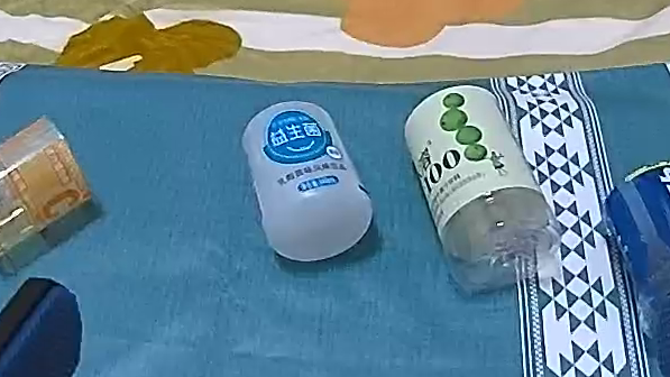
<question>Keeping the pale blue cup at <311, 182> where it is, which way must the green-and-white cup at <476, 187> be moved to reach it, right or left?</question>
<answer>left</answer>
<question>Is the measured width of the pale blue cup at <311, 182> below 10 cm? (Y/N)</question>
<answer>Y</answer>
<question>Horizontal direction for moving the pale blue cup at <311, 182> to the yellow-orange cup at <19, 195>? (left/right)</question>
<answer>left</answer>
